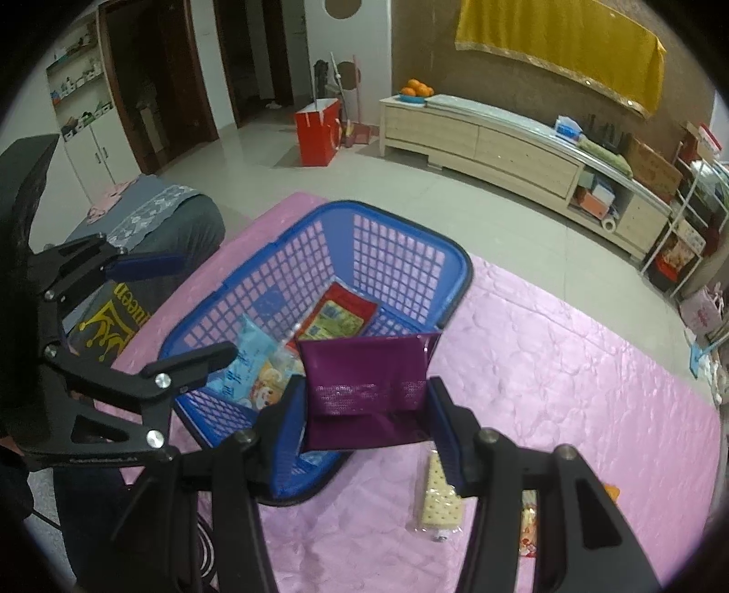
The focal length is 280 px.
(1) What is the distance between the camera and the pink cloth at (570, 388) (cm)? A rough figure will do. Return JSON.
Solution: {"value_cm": 28}
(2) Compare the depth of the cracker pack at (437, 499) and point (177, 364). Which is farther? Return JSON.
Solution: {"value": "cracker pack at (437, 499)"}
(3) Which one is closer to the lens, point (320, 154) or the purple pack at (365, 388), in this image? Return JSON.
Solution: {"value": "purple pack at (365, 388)"}
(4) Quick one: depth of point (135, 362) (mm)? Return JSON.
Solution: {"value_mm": 316}
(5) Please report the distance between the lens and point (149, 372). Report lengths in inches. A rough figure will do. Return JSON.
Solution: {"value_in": 4}
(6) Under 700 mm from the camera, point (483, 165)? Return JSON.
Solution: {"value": false}
